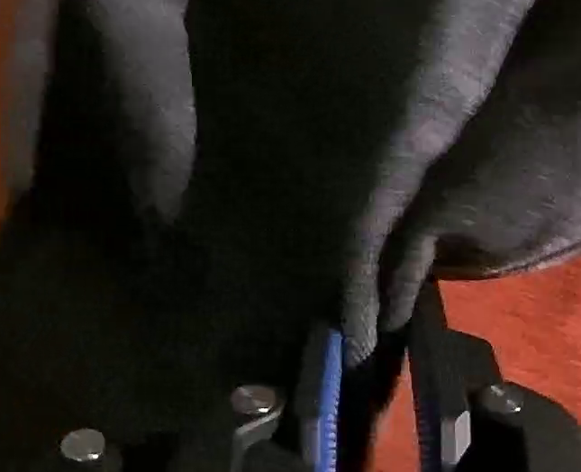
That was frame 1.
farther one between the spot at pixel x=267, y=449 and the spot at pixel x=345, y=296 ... The spot at pixel x=345, y=296.
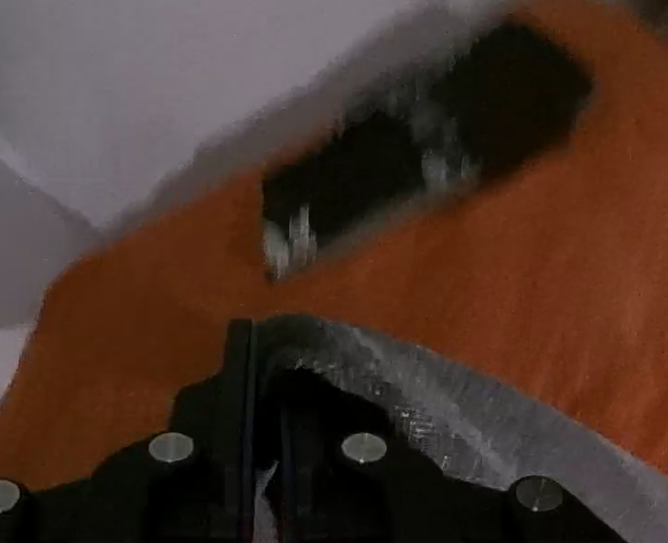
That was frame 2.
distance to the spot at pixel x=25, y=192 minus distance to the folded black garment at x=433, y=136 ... 68.5 cm.
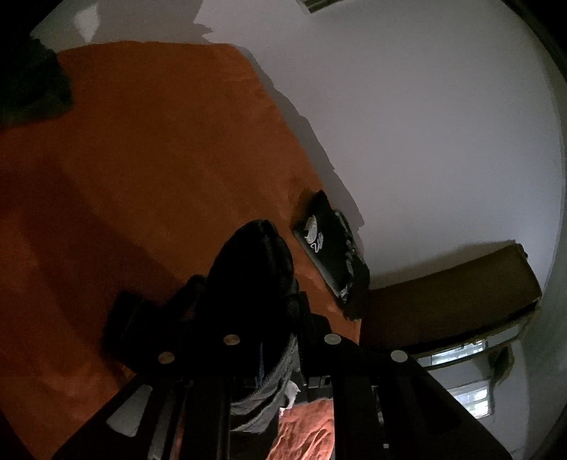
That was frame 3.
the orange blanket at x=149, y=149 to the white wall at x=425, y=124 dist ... 116.9 cm.
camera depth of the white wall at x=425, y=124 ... 81.6 cm.
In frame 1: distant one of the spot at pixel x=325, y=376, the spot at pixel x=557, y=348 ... The spot at pixel x=557, y=348.
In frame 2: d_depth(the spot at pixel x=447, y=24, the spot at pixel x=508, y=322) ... 67.4 cm.
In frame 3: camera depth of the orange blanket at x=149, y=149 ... 33.2 cm.
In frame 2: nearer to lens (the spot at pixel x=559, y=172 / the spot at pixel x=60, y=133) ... The spot at pixel x=559, y=172.
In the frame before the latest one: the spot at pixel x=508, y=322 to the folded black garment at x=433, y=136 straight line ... 34.4 cm.
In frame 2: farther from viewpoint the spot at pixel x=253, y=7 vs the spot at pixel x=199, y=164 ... The spot at pixel x=199, y=164.
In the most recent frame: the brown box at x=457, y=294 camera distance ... 108.3 cm.
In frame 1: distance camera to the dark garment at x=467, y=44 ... 10.2 cm.
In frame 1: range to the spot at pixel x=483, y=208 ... 10.1 cm.
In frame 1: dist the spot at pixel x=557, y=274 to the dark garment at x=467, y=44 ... 6.0 cm.
